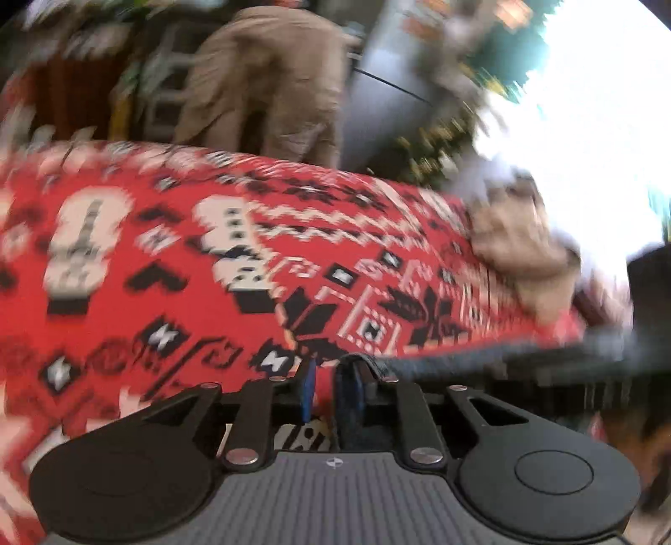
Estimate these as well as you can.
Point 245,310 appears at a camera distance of 7.9 inches.
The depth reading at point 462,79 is 45.7 inches.
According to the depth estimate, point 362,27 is 43.2 inches from the camera.
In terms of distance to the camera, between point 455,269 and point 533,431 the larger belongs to point 455,269.
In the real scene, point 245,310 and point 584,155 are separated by 47.8 inches, point to point.
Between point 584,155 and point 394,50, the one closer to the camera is point 584,155.
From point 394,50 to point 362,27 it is 7.8 inches.
